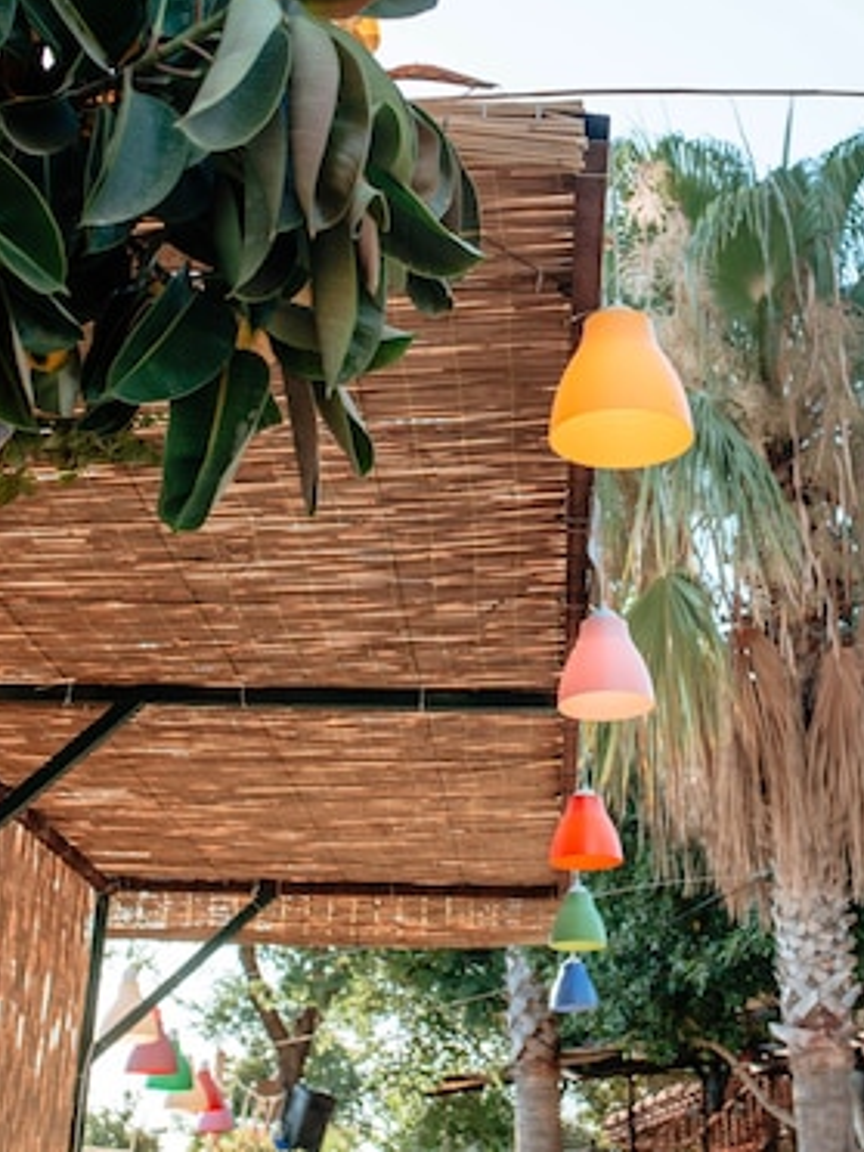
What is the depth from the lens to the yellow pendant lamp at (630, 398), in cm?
230.9
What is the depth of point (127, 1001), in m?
7.02
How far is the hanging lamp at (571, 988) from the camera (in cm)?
860.9
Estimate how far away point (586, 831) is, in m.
4.31
